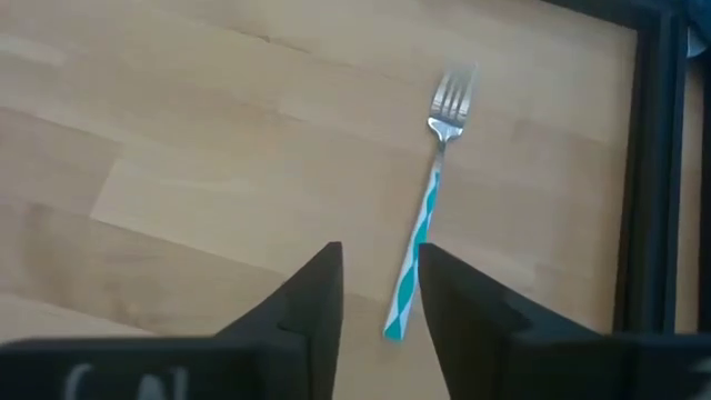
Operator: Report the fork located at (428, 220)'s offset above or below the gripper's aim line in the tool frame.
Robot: 35 millimetres down
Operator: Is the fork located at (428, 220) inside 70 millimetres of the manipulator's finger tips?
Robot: No
